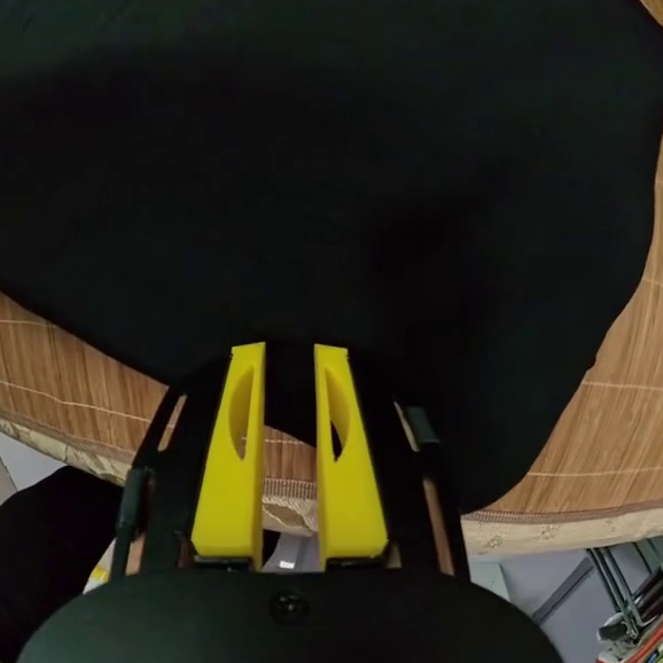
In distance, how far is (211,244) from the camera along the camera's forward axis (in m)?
0.12

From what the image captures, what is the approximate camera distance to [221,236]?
11.5 cm

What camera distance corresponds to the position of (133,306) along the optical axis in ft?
0.39

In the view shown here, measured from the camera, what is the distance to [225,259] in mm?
116

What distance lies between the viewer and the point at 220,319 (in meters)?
0.12

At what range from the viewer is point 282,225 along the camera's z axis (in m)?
0.12

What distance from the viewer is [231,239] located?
11.5 centimetres

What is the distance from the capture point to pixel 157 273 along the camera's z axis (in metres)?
0.12
